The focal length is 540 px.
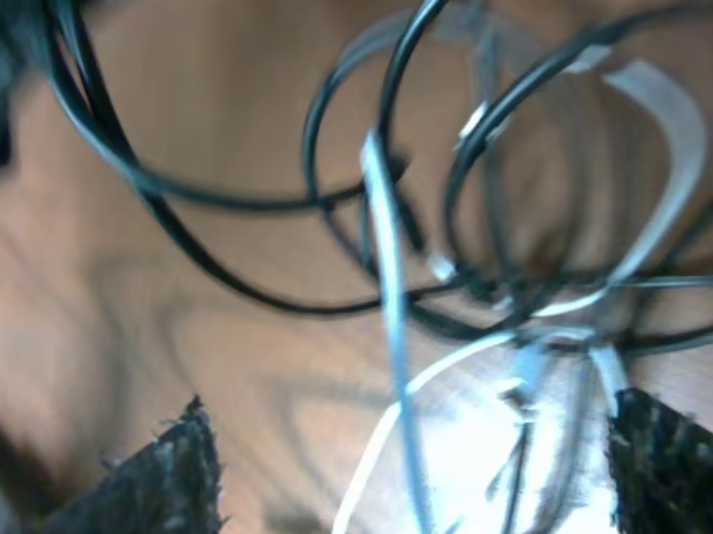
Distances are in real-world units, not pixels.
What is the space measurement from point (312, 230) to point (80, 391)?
0.244 m

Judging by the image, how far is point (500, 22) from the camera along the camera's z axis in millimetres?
225

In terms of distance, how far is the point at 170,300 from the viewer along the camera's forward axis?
35.1 centimetres

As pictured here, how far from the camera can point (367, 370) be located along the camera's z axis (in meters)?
0.256

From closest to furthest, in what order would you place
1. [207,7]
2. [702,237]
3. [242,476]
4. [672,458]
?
[672,458]
[702,237]
[242,476]
[207,7]

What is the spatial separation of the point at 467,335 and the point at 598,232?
0.223 feet

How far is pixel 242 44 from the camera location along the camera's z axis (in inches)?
12.78

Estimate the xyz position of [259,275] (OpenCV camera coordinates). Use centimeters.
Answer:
(-5.3, 0.4, 30.4)

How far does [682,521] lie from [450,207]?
173 millimetres

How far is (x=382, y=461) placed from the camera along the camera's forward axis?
0.249 m

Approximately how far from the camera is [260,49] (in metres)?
0.315

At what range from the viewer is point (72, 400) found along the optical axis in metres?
0.416

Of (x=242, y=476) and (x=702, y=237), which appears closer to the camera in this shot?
(x=702, y=237)

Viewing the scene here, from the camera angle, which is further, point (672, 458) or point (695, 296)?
point (695, 296)

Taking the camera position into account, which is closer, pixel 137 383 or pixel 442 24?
pixel 442 24

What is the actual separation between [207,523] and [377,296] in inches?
6.63

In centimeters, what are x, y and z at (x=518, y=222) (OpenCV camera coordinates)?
(6.6, -1.8, 21.5)

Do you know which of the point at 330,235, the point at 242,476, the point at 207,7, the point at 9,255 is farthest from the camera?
the point at 9,255

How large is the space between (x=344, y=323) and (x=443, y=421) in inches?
2.68

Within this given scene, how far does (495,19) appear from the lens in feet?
0.743

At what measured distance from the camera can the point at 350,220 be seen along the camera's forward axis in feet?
0.877

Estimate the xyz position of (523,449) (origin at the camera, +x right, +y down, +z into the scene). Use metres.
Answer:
(0.066, 0.072, 0.209)

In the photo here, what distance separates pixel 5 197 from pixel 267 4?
338 millimetres
